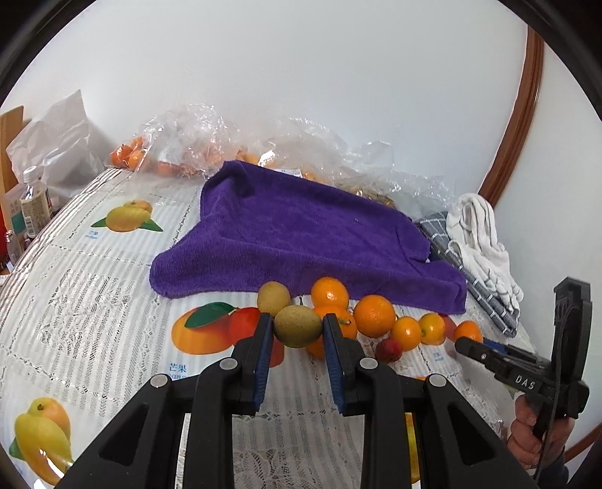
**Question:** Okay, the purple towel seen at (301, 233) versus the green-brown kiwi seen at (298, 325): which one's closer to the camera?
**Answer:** The green-brown kiwi.

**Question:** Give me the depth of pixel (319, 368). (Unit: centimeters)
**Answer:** 15.8 centimeters.

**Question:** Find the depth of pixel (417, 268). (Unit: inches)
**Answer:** 12.8 inches.

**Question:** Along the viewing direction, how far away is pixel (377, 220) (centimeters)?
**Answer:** 40.8 centimeters.

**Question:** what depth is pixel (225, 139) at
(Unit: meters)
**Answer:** 0.325 meters.

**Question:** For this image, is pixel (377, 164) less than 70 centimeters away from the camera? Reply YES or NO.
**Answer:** YES.

